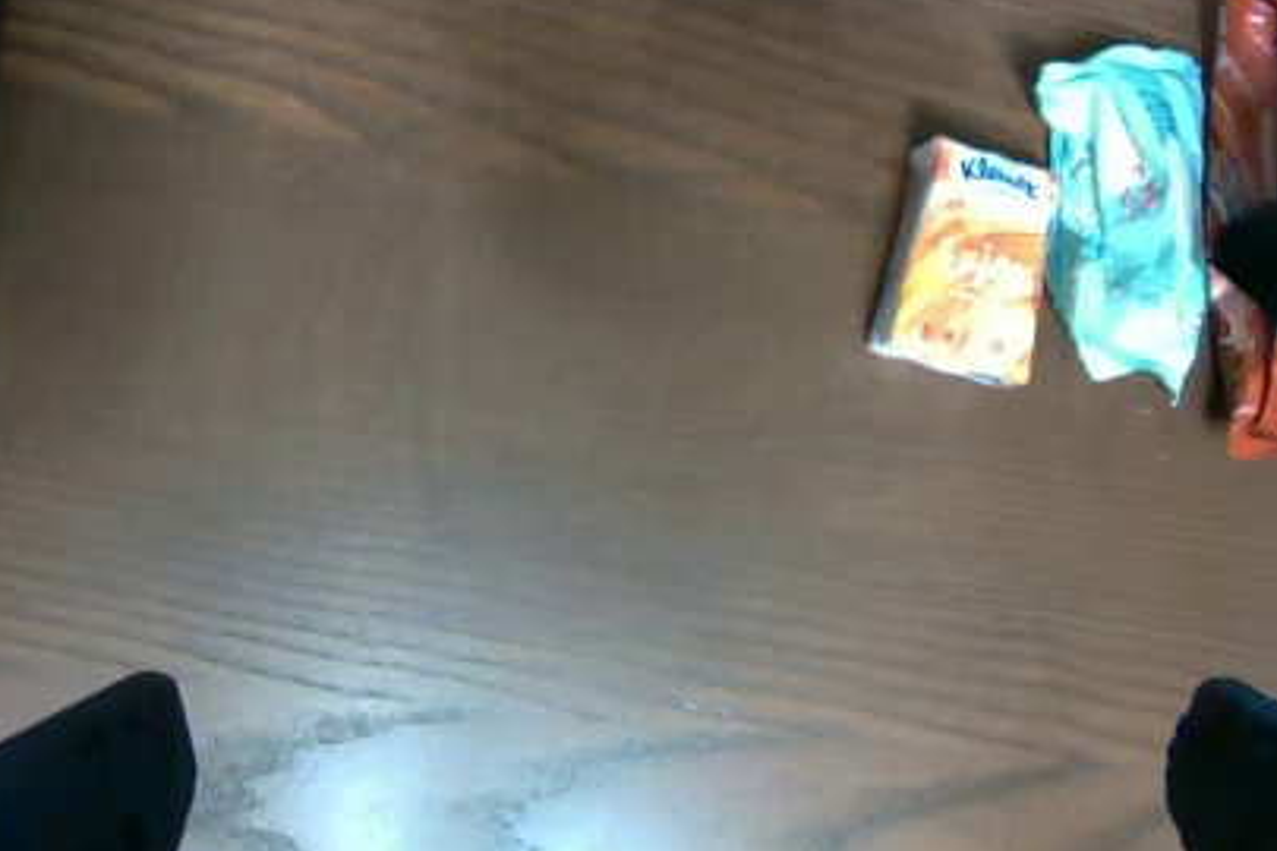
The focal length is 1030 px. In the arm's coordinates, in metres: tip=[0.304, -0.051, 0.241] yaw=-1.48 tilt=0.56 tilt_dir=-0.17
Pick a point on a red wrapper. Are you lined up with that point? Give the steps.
Red wrapper: pixel (1272, 118)
Going straight down, the gripper lands at: (554, 536)
Offset right in the picture ≈ 0.247 m
Offset up in the picture ≈ 0.148 m
Picture right, in the arm's axes = (cos(yaw), sin(yaw)) = (cos(-1.48), sin(-1.48)) = (0.091, -0.996)
Picture up, in the arm's axes = (-sin(yaw), cos(yaw)) = (0.996, 0.091)
Move = offset right × picture right + offset up × picture up = 0.247 × (0.091, -0.996) + 0.148 × (0.996, 0.091) = (0.170, -0.233) m
New position = tip + move = (0.304, -0.051) + (0.170, -0.233) = (0.474, -0.284) m
Length of the move = √(0.170² + (-0.233)²) = 0.288 m
Lined up (within 0.02 m)? 0.288 ≥ 0.02, so no
